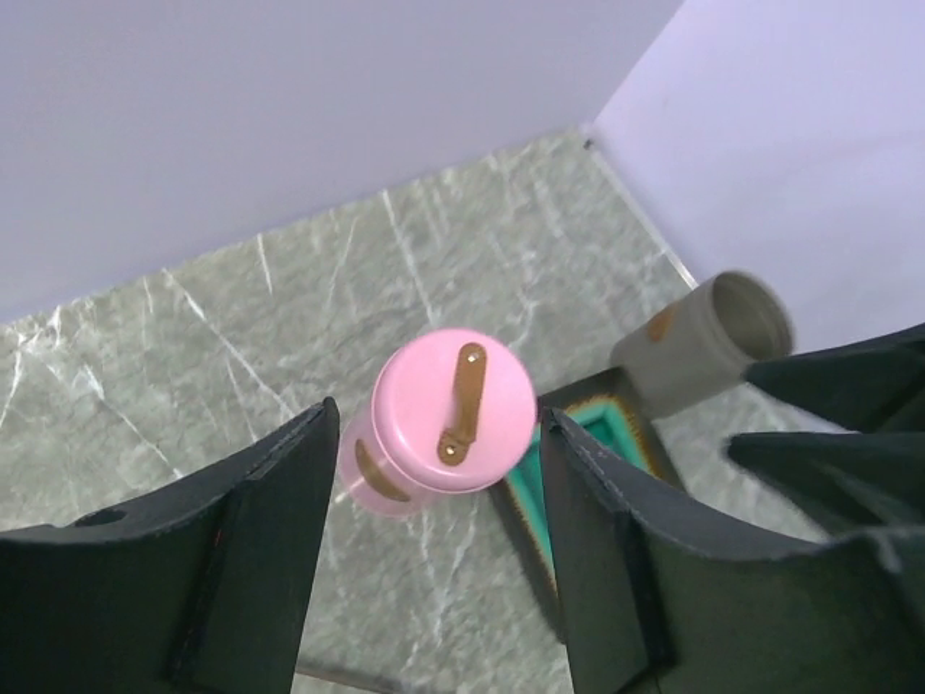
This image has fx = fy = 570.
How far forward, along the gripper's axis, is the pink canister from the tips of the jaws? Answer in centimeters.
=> The remaining forward travel before the fingers are even with the pink canister is 11.2 cm.
